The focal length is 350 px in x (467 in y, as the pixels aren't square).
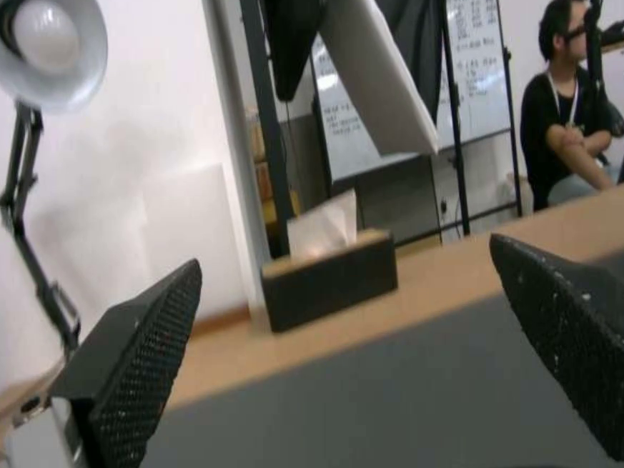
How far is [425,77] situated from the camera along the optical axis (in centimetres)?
91.5

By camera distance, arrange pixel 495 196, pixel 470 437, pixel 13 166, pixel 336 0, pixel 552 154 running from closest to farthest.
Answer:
pixel 470 437 < pixel 13 166 < pixel 336 0 < pixel 552 154 < pixel 495 196

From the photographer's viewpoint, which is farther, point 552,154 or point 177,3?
point 552,154

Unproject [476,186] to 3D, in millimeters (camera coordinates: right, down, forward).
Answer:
(1471, -322, 3094)

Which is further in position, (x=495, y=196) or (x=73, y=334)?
(x=495, y=196)

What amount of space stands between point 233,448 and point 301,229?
1.067 ft

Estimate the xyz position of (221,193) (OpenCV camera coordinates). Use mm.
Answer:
(-178, -60, 692)

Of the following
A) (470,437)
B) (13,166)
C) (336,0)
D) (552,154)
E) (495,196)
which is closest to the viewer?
(470,437)

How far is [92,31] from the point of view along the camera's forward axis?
1.563ft

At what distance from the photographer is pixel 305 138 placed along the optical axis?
274.3 cm

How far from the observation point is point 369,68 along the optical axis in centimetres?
99.1

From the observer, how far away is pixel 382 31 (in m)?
0.85

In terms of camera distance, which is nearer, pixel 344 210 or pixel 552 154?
pixel 344 210

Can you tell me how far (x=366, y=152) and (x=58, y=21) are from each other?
94.89 inches

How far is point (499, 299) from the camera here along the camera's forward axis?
47.8 cm

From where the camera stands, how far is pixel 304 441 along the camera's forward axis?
0.32 metres

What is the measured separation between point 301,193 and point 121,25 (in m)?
2.19

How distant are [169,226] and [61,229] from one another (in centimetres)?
21.1

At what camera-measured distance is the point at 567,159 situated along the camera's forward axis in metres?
1.74

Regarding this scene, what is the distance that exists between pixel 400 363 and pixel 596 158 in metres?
1.88

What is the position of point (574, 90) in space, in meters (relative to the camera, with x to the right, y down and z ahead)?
(1.337, -0.549, 1.743)

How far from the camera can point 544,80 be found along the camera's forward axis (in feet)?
5.94

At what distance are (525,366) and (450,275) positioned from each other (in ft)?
0.75
